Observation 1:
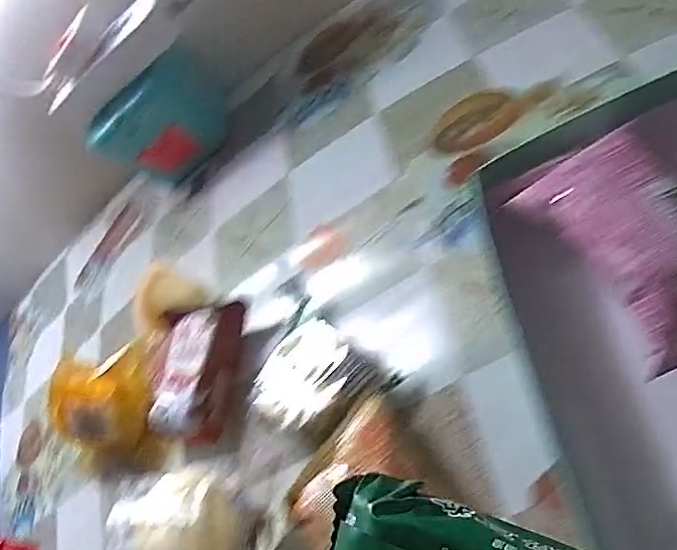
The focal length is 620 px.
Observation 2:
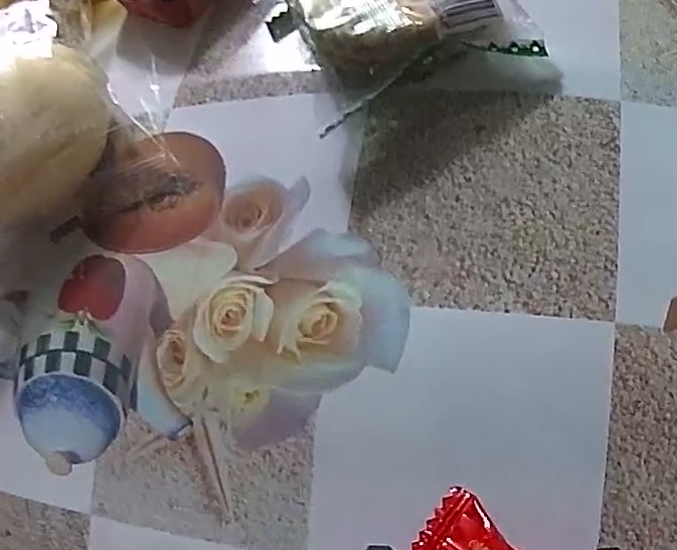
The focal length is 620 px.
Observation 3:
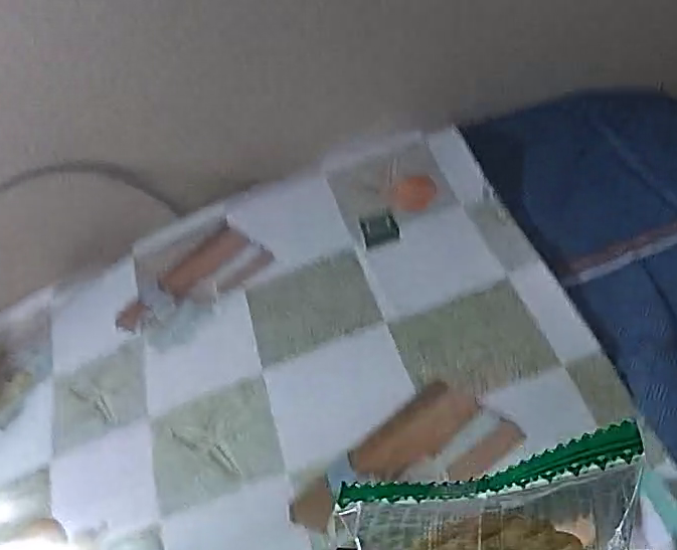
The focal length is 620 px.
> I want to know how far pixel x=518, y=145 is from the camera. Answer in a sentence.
The estimated depth of pixel x=518, y=145 from the camera is 396 mm.
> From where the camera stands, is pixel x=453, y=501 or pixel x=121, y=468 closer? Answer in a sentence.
Between pixel x=453, y=501 and pixel x=121, y=468, the one more in the foreground is pixel x=453, y=501.
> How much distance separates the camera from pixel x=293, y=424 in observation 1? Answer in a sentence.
The camera is separated from pixel x=293, y=424 in observation 1 by 264 mm.
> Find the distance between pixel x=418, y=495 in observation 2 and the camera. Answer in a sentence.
Seen from the camera, pixel x=418, y=495 in observation 2 lies at a depth of 129 mm.
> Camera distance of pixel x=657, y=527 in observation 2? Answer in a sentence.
The estimated depth of pixel x=657, y=527 in observation 2 from the camera is 111 mm.
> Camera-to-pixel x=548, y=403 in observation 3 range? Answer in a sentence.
Judging by eye, pixel x=548, y=403 in observation 3 is 251 mm from the camera.
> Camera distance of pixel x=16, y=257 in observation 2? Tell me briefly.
The depth of pixel x=16, y=257 in observation 2 is 191 mm.
